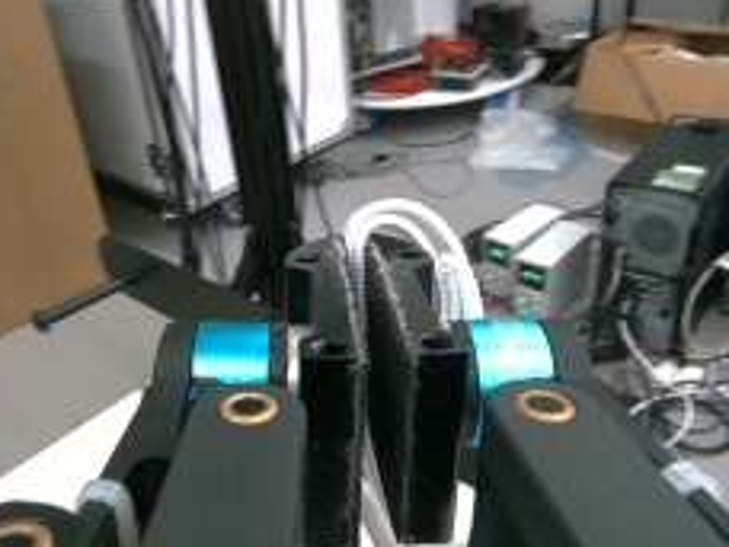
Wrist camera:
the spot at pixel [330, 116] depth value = 2433 mm
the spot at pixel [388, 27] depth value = 2810 mm
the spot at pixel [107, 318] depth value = 1763 mm
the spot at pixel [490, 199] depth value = 2157 mm
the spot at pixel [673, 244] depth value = 1365 mm
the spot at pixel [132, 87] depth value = 1948 mm
